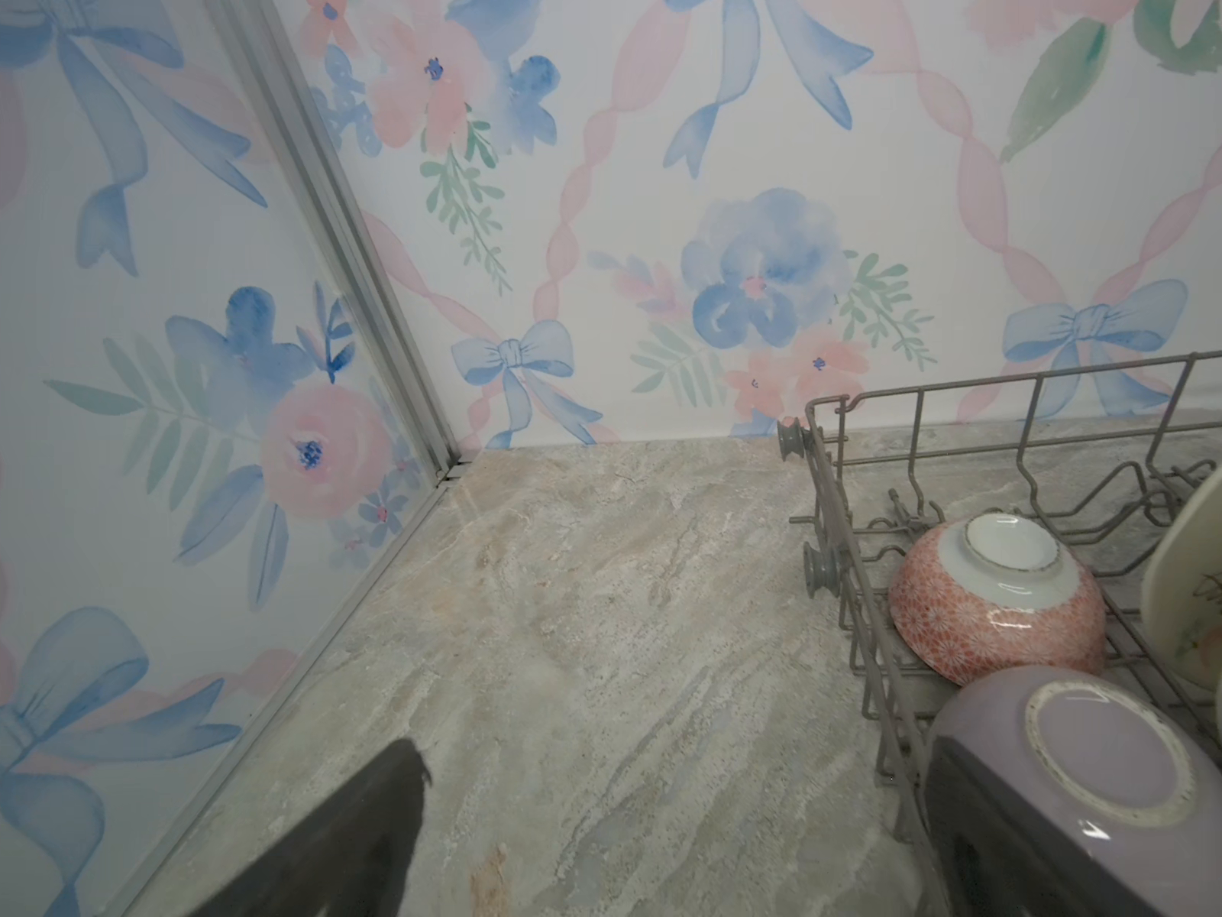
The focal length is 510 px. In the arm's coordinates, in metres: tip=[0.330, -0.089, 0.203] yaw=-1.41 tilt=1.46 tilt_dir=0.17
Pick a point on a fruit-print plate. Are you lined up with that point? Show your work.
Fruit-print plate: at (1212, 542)
Going straight down, the gripper lands: below the picture
Offset right in the picture ~ 0.225 m
Offset up in the picture ~ 0.113 m
Picture right, in the arm's axes = (cos(yaw), sin(yaw)) = (cos(-1.41), sin(-1.41)) = (0.160, -0.987)
Picture up, in the arm's axes = (-sin(yaw), cos(yaw)) = (0.987, 0.160)
Move = offset right * picture right + offset up * picture up = 0.225 * (0.160, -0.987) + 0.113 * (0.987, 0.160) = (0.148, -0.204) m
Goal = tip + move = (0.330, -0.089) + (0.148, -0.204) = (0.478, -0.293) m
Length of the move = sqrt(0.148**2 + (-0.204)**2) = 0.252 m
Lined up (within 0.02 m)? 0.252 >= 0.02, so no
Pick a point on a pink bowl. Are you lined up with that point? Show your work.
Pink bowl: at (993, 594)
Going straight down, the gripper lands: below the picture
Offset right in the picture ~ 0.160 m
Offset up in the picture ~ 0.144 m
Picture right, in the arm's axes = (cos(yaw), sin(yaw)) = (cos(-1.41), sin(-1.41)) = (0.160, -0.987)
Picture up, in the arm's axes = (-sin(yaw), cos(yaw)) = (0.987, 0.160)
Move = offset right * picture right + offset up * picture up = 0.160 * (0.160, -0.987) + 0.144 * (0.987, 0.160) = (0.168, -0.135) m
Goal = tip + move = (0.330, -0.089) + (0.168, -0.135) = (0.498, -0.224) m
Length of the move = sqrt(0.168**2 + (-0.135)**2) = 0.216 m
Lined up (within 0.02 m)? 0.216 >= 0.02, so no
